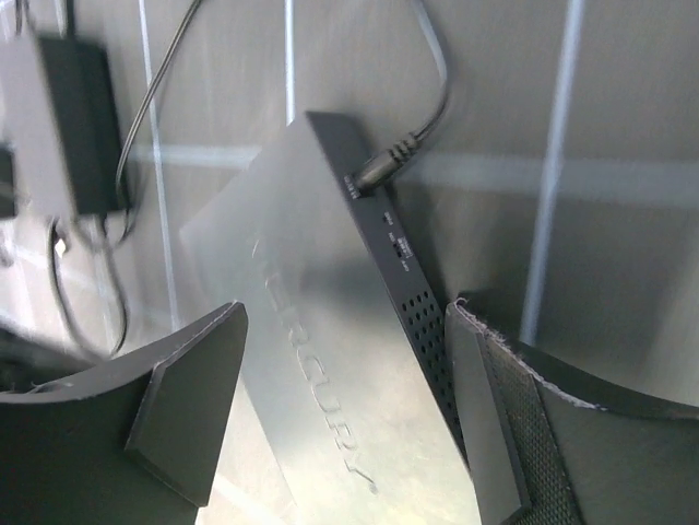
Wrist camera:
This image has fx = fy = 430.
From the lens, the spot at (165, 316) is about twenty-eight centimetres away.
The estimated distance from the spot at (121, 482) to the spot at (664, 307) is thirteen centimetres.
From the viewpoint of this photo, the spot at (154, 312) is twenty-nine centimetres away.
The camera is separated from the spot at (217, 257) by eighteen centimetres.
The spot at (555, 69) has a depth from the camera of eleven centimetres.
Seen from the camera, the spot at (664, 307) lies at a depth of eleven centimetres.
